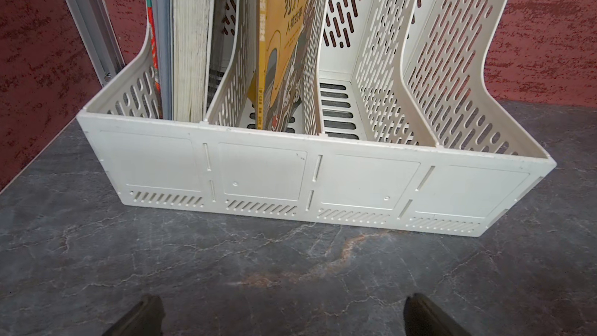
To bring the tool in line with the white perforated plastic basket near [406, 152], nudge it right.
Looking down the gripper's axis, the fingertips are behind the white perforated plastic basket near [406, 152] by 9 cm.
